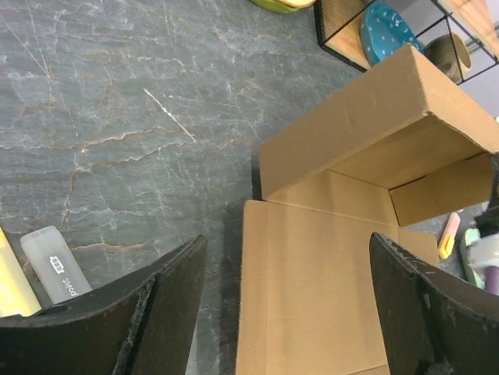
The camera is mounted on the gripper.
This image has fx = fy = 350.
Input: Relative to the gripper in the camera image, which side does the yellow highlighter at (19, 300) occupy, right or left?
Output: left
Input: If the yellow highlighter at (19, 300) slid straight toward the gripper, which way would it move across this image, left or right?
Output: right
